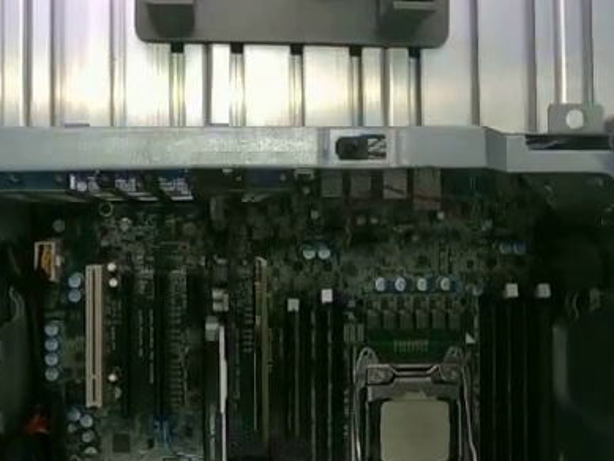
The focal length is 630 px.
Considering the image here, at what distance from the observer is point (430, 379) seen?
0.40 m

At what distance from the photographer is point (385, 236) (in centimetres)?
40.6

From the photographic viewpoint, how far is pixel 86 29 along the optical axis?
0.40m

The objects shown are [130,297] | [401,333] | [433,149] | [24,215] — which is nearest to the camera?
[433,149]

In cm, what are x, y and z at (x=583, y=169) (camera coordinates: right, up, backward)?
(11.6, 2.6, -28.1)

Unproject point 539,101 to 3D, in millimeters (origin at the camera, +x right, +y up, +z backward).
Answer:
(155, 87, -442)

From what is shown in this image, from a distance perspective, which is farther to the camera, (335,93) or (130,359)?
(335,93)

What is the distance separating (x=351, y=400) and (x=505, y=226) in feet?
0.49

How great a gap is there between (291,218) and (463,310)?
0.12 meters

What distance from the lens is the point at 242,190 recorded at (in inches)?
11.53

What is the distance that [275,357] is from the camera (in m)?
0.39

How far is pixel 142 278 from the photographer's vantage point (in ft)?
1.25

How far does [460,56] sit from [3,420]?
36.4cm

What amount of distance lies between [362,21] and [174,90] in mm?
133

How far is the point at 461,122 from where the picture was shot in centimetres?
43.4

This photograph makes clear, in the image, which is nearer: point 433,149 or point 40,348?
point 433,149

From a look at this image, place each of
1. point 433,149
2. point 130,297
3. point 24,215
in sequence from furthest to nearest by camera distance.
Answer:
point 130,297, point 24,215, point 433,149

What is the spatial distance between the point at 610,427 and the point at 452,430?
0.09m

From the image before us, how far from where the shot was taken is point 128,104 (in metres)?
0.40

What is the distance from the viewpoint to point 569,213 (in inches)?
15.58

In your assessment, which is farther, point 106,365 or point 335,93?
point 335,93

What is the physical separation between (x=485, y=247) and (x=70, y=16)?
30.9 cm

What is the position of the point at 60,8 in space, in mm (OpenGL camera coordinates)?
(-163, 147, -395)
